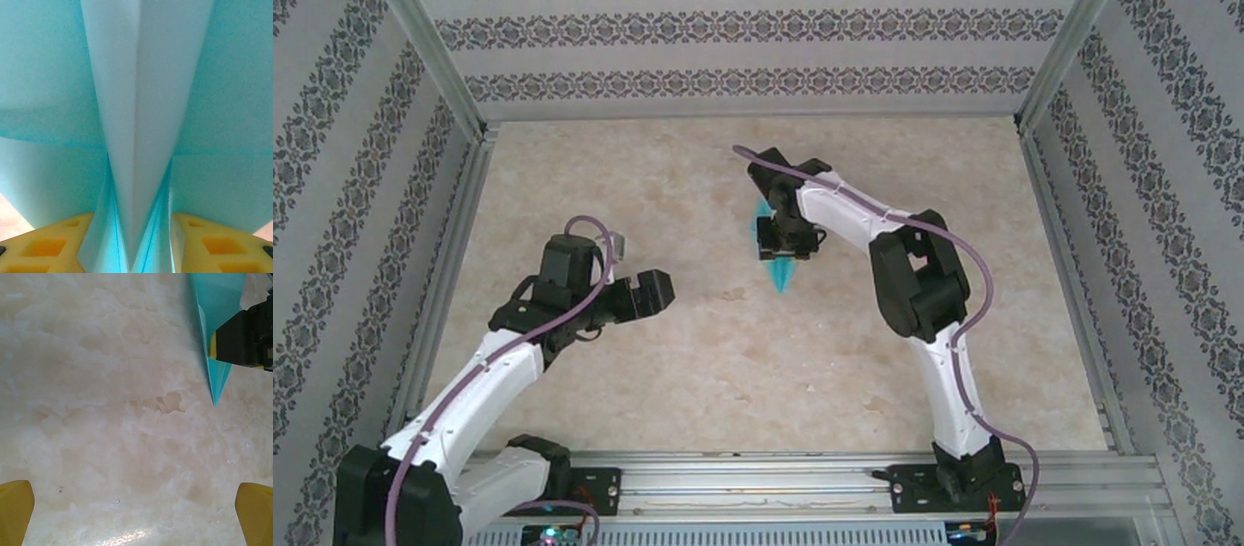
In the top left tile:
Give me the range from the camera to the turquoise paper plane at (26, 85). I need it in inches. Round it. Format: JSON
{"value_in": 3}
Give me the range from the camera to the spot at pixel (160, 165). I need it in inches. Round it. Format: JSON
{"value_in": 3}
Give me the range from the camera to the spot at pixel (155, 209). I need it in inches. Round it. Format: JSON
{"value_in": 3}
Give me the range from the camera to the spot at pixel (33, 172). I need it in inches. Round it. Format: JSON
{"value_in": 3}
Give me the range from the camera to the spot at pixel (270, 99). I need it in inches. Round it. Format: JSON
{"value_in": 3}
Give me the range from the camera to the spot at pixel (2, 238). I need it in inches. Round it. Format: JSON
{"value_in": 5}
